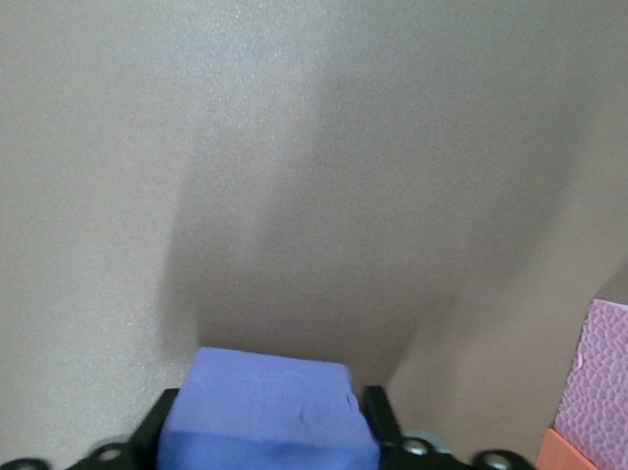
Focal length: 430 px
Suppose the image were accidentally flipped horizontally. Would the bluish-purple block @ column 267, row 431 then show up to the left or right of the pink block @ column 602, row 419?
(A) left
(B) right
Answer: B
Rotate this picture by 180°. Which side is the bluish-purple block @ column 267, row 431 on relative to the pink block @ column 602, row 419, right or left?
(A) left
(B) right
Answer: B
